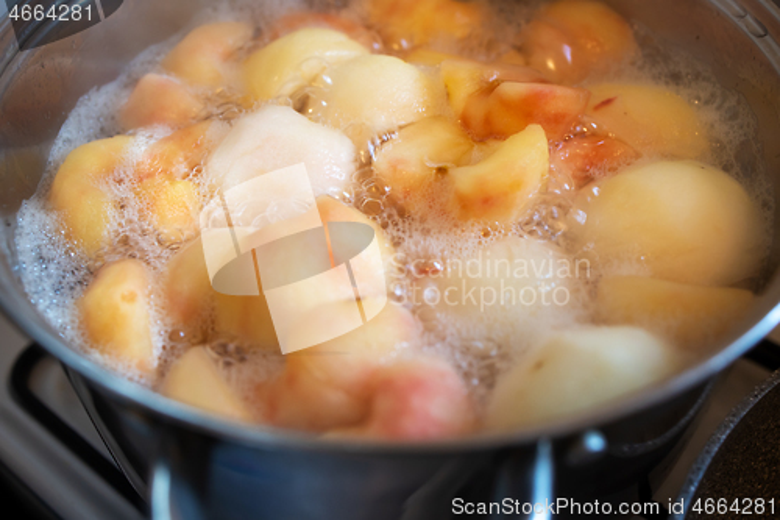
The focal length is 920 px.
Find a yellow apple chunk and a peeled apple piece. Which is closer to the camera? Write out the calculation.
Yellow apple chunk: pixel (579, 375), depth ~ 27.1 cm
Peeled apple piece: pixel (671, 224), depth ~ 31.4 cm
Compare the depths: 27.1 < 31.4
Answer: yellow apple chunk
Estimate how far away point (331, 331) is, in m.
0.29
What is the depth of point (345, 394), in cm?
28.1
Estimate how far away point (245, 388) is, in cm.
29.3
